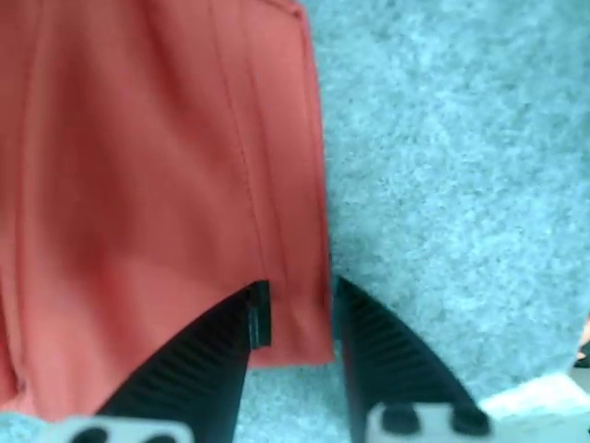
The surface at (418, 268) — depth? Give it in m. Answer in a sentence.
The camera sees the surface at (418, 268) at a depth of 0.134 m.
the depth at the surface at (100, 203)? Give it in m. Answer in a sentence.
The surface at (100, 203) is at a depth of 0.113 m.
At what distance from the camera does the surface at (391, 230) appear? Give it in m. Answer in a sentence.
The range from the camera to the surface at (391, 230) is 0.126 m.
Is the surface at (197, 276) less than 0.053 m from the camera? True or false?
False.
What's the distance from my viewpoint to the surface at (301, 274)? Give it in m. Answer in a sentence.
From the viewpoint of this photo, the surface at (301, 274) is 0.122 m away.
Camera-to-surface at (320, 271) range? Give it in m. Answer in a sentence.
The range from the camera to the surface at (320, 271) is 0.122 m.
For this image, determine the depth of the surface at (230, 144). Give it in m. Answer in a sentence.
The surface at (230, 144) has a depth from the camera of 0.106 m.
